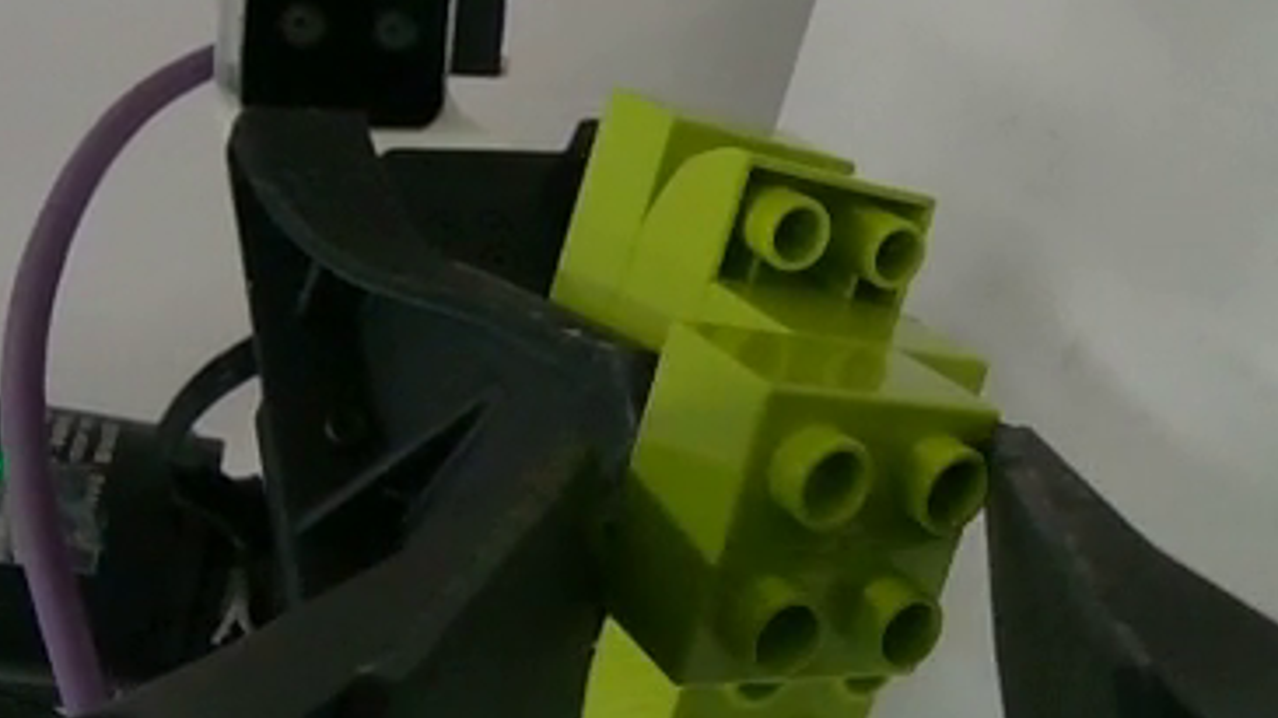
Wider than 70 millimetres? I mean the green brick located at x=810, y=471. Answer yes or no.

No.

